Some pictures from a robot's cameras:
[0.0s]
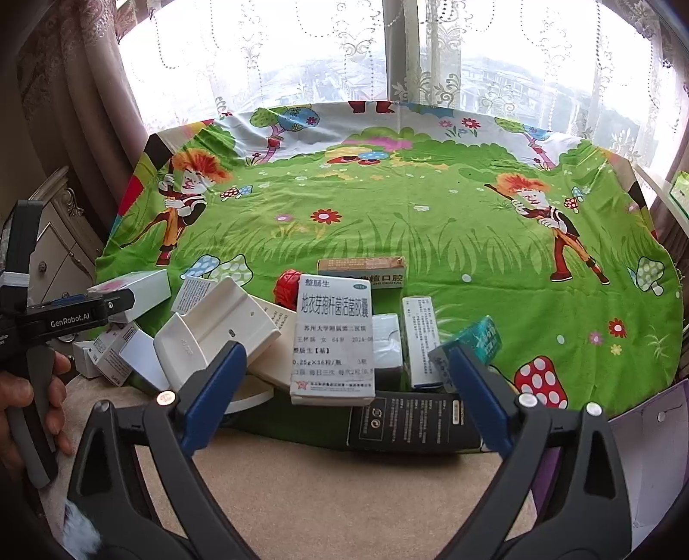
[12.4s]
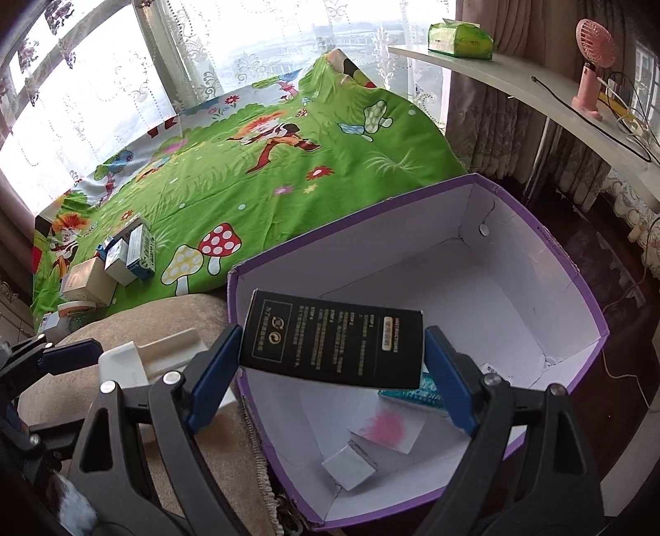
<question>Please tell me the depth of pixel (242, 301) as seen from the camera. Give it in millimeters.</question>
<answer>The camera sees pixel (242, 301) at a depth of 233 millimetres.</answer>
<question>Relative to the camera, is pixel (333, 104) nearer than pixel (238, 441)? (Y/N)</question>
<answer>N</answer>
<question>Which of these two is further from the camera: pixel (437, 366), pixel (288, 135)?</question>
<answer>Of the pair pixel (437, 366) and pixel (288, 135), the one farther out is pixel (288, 135).</answer>
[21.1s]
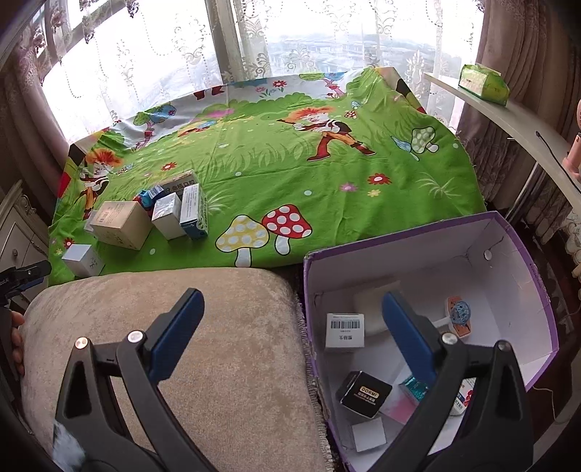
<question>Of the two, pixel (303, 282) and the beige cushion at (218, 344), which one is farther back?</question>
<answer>In this photo, of pixel (303, 282) and the beige cushion at (218, 344), the more distant one is pixel (303, 282).</answer>
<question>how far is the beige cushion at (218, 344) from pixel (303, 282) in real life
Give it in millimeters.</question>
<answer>Measured point to point, pixel (303, 282) and the beige cushion at (218, 344) are 143 millimetres apart.</answer>
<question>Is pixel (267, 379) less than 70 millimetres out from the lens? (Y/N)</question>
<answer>N</answer>
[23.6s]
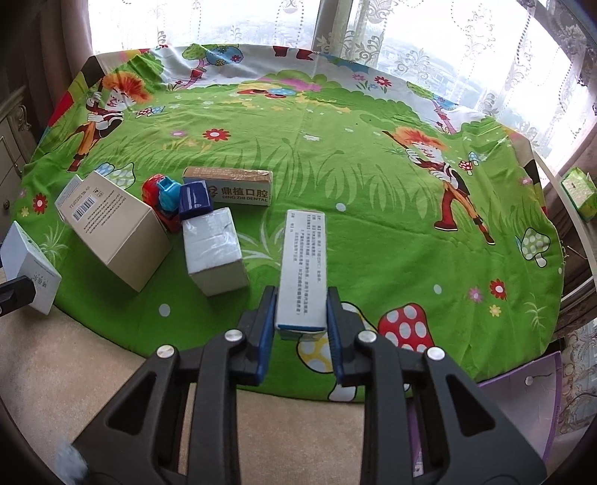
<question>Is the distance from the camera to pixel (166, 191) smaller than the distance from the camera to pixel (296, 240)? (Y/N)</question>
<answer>N</answer>
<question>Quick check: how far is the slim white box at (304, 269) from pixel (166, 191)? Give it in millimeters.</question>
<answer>distance from the slim white box at (304, 269) to pixel (166, 191) is roughly 119 millimetres</answer>
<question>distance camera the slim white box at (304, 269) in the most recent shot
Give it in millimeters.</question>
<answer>The range from the camera to the slim white box at (304, 269) in the most recent shot is 115 millimetres.</answer>
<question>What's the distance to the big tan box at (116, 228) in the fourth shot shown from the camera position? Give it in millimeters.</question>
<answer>The z-distance from the camera to the big tan box at (116, 228) in the fourth shot shown is 114 millimetres.</answer>
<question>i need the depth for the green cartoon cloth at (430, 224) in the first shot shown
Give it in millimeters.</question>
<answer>From the lens, the green cartoon cloth at (430, 224) in the first shot shown is about 315 millimetres away.</answer>
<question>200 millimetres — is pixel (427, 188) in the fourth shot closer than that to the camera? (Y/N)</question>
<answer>N</answer>
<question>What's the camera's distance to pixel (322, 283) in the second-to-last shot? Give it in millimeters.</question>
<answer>The distance between the camera and pixel (322, 283) in the second-to-last shot comes out to 277 millimetres.</answer>
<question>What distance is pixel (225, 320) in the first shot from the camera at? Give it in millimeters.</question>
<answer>Pixel (225, 320) in the first shot lies at roughly 178 millimetres from the camera.</answer>
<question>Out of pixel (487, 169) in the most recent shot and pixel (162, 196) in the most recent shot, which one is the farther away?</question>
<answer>Of the pair pixel (487, 169) in the most recent shot and pixel (162, 196) in the most recent shot, the one farther out is pixel (487, 169) in the most recent shot.</answer>
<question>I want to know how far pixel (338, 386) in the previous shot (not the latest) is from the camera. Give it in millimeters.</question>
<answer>The photo places pixel (338, 386) in the previous shot (not the latest) at a depth of 218 millimetres.</answer>
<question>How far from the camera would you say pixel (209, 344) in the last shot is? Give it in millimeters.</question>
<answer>The distance from the camera to pixel (209, 344) in the last shot is 71 millimetres.</answer>
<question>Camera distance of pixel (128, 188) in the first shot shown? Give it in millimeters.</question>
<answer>Along the camera's viewing axis, pixel (128, 188) in the first shot shown is 302 millimetres out.</answer>
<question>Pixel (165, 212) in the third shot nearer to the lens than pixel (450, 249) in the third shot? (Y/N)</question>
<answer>Y</answer>
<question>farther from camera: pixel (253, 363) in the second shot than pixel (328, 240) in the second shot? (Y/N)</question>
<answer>N</answer>
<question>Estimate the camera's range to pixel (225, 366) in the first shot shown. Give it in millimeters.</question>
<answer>The photo places pixel (225, 366) in the first shot shown at a depth of 90 millimetres.</answer>
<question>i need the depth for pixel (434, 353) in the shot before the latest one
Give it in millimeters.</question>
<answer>Pixel (434, 353) in the shot before the latest one sits 57 millimetres from the camera.</answer>
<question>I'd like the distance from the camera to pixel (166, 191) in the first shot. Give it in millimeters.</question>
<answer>The distance between the camera and pixel (166, 191) in the first shot comes out to 367 millimetres.</answer>
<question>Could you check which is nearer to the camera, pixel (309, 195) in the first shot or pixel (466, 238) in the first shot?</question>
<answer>Looking at pixel (309, 195) in the first shot and pixel (466, 238) in the first shot, the camera sits closer to pixel (466, 238) in the first shot.</answer>
